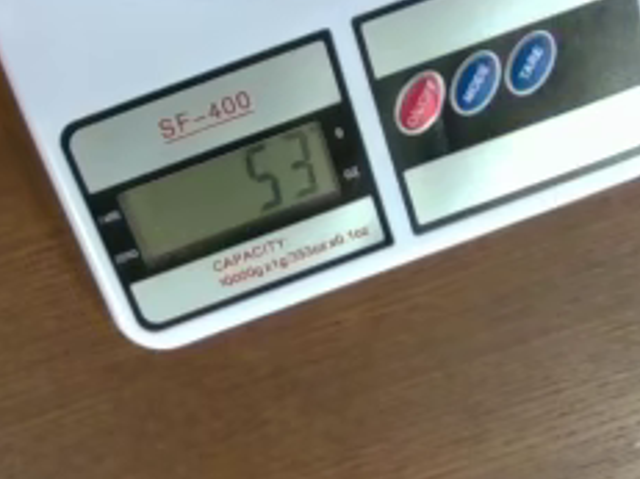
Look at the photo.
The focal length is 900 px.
[request] For a two-finger grasp, how wide is the display at (270, 178)?
[reply] About 1.8 centimeters
[request] How long is the display at (270, 178) from one end to the other?
[reply] About 5.2 centimeters
[request] Tell me the distance between the camera and the display at (270, 178).
[reply] About 22.1 centimeters
